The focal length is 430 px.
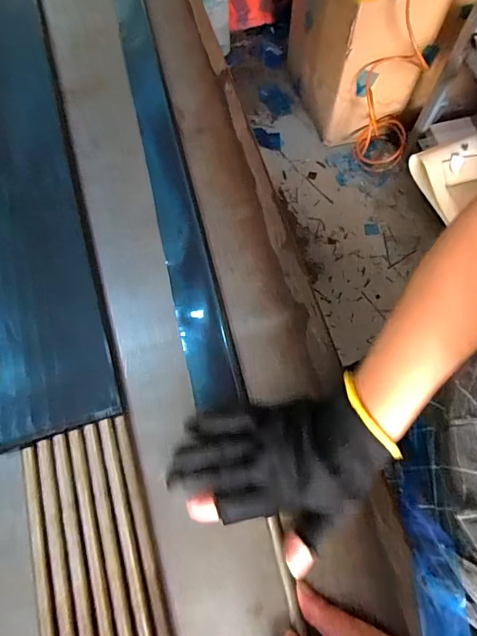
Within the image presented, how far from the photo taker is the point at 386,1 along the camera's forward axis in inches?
39.87

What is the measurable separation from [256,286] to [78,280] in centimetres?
18.5

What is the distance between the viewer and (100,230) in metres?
0.481

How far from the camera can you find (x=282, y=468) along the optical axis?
1.142 feet

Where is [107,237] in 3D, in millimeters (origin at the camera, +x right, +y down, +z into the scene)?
(-143, -89, 478)

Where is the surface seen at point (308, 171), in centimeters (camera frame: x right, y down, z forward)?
(23.7, -49.5, 142.9)

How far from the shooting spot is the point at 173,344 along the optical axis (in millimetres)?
441

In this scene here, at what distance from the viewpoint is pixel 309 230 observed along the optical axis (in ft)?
4.434

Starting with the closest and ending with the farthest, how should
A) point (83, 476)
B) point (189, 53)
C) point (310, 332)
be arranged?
1. point (83, 476)
2. point (310, 332)
3. point (189, 53)

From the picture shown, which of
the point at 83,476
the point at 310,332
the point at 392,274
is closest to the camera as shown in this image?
the point at 83,476

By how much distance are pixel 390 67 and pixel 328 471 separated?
4.023 feet

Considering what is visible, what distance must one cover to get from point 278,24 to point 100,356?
1720mm

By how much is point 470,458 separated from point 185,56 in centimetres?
56.3

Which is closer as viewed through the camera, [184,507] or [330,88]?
[184,507]

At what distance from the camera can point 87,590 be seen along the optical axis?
36.0cm

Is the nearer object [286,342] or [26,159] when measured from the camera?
[286,342]

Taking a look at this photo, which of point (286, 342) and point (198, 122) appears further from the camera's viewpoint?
point (198, 122)

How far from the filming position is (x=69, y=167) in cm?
49.7

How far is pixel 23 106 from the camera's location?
1.743 feet

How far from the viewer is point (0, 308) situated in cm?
43.1

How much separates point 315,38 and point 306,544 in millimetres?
1340

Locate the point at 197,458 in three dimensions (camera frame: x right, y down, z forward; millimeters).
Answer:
(-34, 119, 375)

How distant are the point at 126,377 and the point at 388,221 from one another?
116.9 cm
